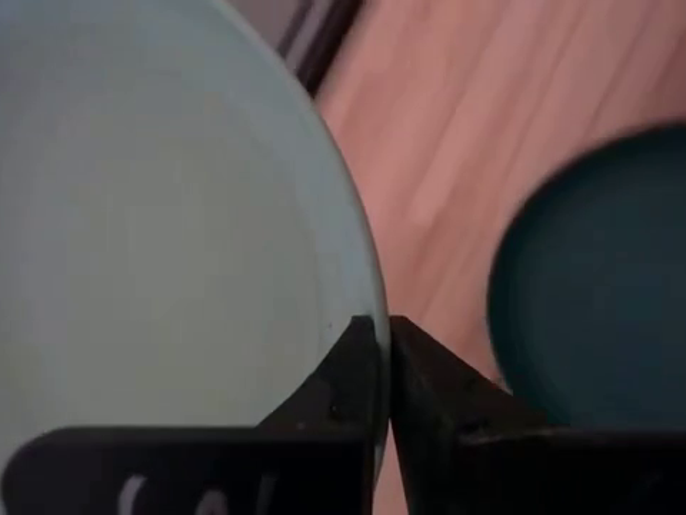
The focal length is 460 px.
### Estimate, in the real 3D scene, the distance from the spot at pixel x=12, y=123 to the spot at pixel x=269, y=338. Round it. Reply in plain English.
Estimated: 10 centimetres.

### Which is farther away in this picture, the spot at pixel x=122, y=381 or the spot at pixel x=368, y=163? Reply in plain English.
The spot at pixel x=368, y=163 is more distant.

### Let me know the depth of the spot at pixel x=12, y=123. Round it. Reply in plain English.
14 centimetres, roughly.

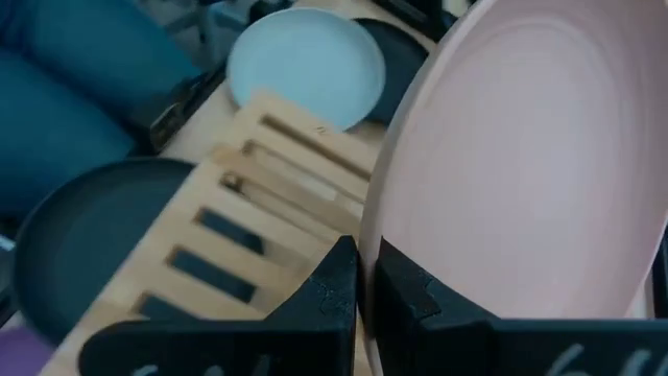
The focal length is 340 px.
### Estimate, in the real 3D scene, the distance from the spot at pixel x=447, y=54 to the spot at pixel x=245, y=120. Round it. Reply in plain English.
Estimated: 17 centimetres.

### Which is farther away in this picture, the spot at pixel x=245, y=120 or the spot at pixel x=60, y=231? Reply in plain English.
The spot at pixel x=60, y=231 is more distant.

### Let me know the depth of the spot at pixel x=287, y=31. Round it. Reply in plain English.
45 centimetres, roughly.

